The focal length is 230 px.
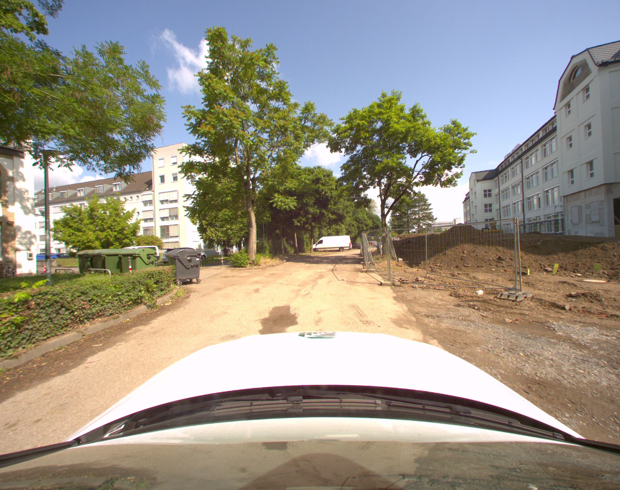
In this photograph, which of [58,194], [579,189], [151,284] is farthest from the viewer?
[58,194]

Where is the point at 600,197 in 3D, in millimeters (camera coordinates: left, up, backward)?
(-27907, 4461, -22632)

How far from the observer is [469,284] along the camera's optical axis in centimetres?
685

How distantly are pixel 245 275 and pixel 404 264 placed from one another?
29.6 ft

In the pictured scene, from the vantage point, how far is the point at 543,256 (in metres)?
10.1

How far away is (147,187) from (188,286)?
13.6 feet

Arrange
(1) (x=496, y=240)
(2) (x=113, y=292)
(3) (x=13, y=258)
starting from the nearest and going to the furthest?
(2) (x=113, y=292) → (1) (x=496, y=240) → (3) (x=13, y=258)

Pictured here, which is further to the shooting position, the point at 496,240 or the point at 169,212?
the point at 169,212

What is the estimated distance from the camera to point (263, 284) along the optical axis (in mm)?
9124

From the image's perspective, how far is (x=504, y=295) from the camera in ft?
19.4

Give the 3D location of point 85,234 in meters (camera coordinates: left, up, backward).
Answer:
(27.29, 1.07, -27.69)

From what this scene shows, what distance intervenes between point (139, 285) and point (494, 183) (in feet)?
259

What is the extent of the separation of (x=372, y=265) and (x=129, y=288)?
1166 centimetres

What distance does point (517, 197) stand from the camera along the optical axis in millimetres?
48888

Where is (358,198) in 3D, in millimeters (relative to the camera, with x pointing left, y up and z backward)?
(-3836, 3813, -20029)

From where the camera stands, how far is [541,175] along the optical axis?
39.2m

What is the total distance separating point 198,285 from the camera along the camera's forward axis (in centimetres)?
898

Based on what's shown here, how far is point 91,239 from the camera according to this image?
1083 inches

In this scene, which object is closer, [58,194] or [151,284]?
[151,284]

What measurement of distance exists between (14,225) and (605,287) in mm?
28038

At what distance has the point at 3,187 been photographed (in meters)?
14.5

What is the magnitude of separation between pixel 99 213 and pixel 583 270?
4271 cm

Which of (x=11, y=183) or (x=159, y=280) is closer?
(x=159, y=280)
